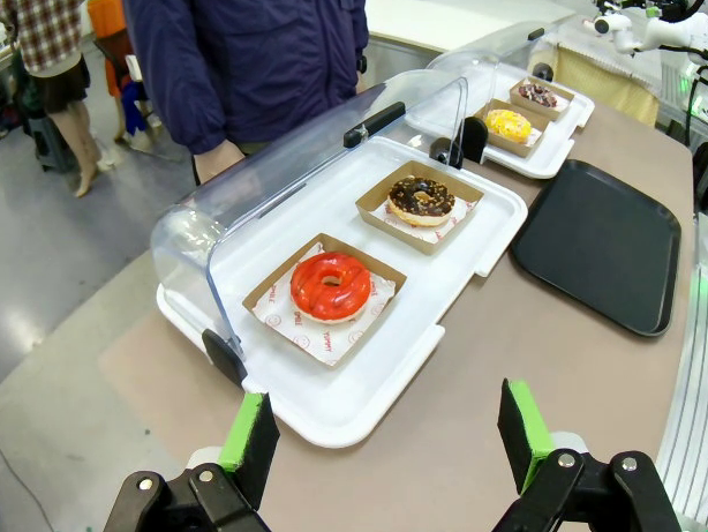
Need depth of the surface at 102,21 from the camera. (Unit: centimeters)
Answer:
It's about 190.3 centimeters away.
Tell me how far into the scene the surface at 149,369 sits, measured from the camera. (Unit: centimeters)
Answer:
Looks like 42.9 centimeters.
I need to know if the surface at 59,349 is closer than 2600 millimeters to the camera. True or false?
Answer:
true
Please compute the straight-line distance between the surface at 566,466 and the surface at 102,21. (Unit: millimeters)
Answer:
Roughly 2862 millimeters.
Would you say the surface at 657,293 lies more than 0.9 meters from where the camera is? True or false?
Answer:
false
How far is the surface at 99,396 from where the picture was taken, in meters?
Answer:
Its depth is about 1.244 meters.
